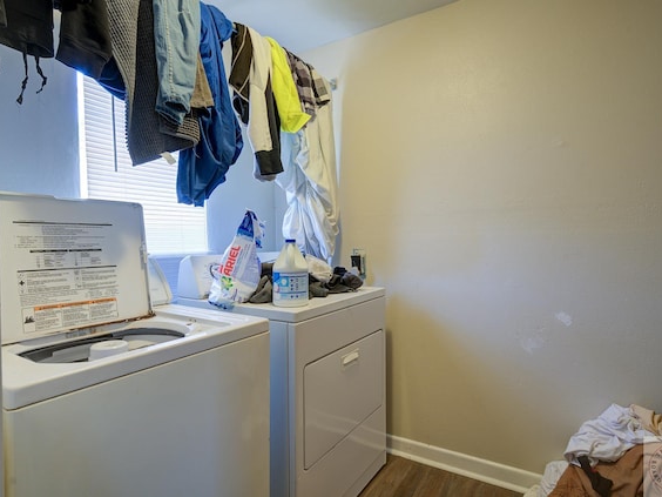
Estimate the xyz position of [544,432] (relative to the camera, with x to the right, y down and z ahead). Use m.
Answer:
(1.02, 0.88, 1.71)

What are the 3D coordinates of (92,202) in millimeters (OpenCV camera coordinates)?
(-796, -153, 1214)

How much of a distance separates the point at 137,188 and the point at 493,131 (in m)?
1.75

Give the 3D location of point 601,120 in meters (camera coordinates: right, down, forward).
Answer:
(1.19, -0.56, 1.57)

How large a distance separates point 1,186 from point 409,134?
1.80m

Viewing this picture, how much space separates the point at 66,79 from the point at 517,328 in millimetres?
2243

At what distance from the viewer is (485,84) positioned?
1.81 m

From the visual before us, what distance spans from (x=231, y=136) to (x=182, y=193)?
297mm

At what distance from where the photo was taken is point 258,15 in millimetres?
1966

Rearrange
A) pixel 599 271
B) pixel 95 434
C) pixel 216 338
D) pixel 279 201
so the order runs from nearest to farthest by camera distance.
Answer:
pixel 95 434, pixel 216 338, pixel 599 271, pixel 279 201

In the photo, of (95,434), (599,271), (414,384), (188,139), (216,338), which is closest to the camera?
(95,434)

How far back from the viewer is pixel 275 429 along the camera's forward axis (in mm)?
1363

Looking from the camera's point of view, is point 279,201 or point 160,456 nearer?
point 160,456

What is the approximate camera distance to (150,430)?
0.84 metres

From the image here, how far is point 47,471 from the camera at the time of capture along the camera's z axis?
0.68 m

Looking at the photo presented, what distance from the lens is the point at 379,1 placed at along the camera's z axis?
1.87 metres

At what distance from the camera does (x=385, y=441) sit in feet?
6.55

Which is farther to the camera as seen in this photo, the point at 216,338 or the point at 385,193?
the point at 385,193

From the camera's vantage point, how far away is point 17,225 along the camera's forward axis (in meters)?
1.03

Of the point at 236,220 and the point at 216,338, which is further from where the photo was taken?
the point at 236,220

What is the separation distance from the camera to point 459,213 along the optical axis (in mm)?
1902

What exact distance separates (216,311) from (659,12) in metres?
2.13

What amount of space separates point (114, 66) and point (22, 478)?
3.61ft
